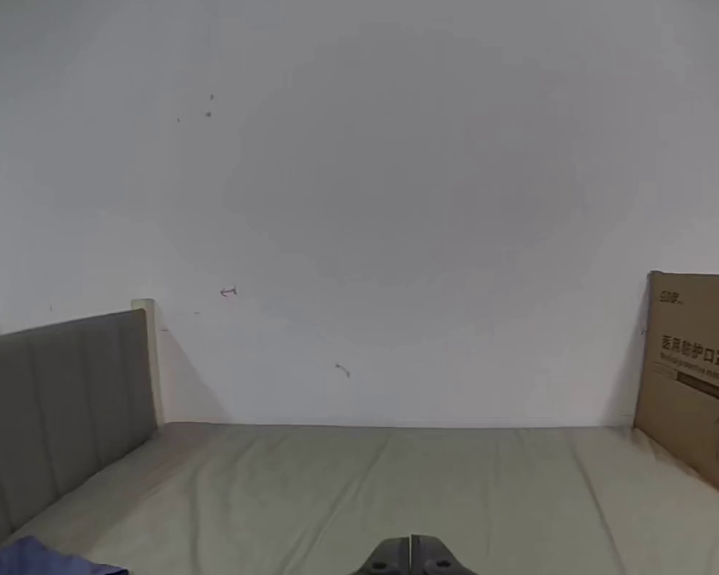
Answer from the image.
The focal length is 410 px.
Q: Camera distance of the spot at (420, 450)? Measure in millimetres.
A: 933 mm
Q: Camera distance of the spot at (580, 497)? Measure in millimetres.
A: 658 mm
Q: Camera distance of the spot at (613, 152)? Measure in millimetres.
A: 1050 mm
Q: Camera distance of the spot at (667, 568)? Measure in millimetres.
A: 397 mm
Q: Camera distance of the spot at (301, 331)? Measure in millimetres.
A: 1149 mm
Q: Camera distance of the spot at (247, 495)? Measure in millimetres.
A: 721 mm
